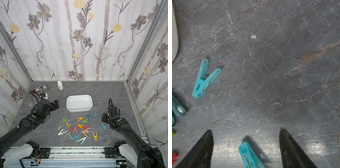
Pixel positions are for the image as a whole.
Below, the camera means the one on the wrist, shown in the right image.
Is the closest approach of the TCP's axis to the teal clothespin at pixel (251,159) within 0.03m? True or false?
false
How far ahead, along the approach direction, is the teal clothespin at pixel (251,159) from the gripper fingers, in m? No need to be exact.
0.02m
